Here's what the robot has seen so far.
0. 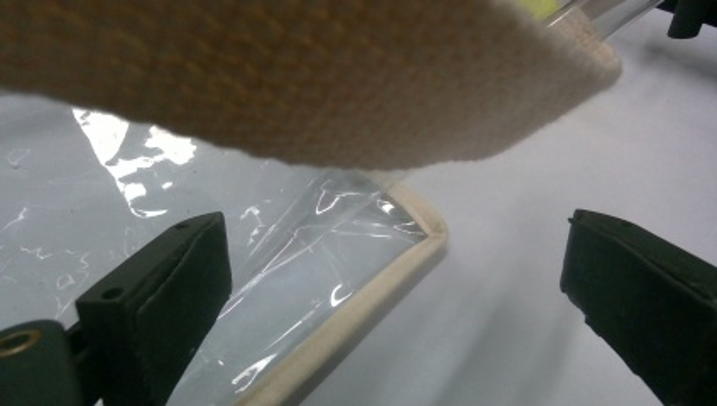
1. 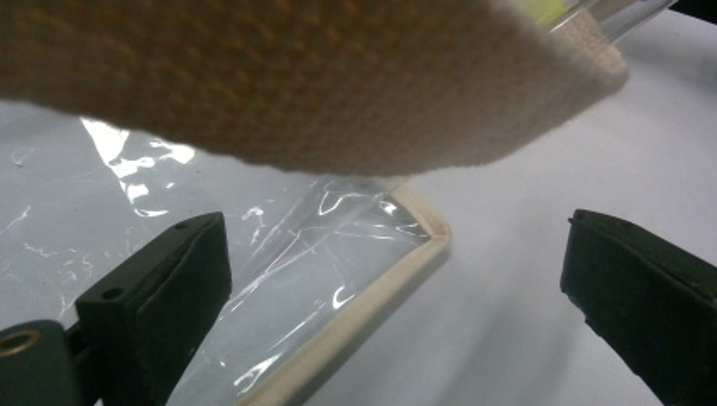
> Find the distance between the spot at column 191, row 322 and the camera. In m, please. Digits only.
0.074
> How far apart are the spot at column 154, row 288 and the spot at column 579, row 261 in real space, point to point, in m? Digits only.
0.090
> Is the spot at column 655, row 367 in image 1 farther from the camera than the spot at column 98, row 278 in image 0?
no
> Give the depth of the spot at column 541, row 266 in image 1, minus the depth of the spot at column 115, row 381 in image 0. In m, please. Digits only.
0.117
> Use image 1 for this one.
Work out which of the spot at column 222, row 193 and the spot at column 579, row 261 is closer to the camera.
spot at column 579, row 261
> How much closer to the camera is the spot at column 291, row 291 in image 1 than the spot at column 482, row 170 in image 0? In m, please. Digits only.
0.068
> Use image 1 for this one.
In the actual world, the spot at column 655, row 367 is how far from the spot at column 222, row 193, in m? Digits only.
0.170
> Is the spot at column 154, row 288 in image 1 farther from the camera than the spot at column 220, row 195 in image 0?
no
